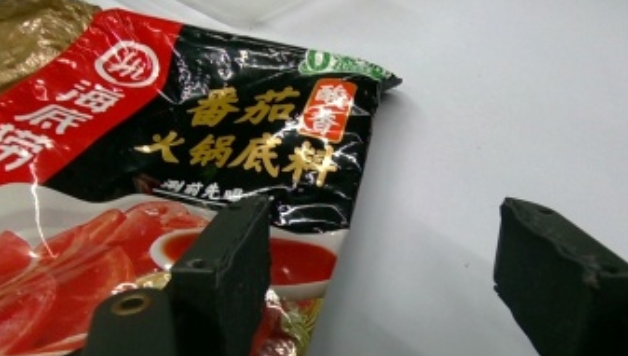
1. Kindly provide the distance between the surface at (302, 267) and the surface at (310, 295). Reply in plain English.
roughly 9 millimeters
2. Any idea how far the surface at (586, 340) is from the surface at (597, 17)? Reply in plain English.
Somewhere around 321 millimeters.
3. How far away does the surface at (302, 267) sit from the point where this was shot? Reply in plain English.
Maybe 118 millimeters.
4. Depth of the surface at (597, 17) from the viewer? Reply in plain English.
It's roughly 293 millimeters from the lens.
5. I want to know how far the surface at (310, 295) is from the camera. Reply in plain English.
It's 111 millimeters away.
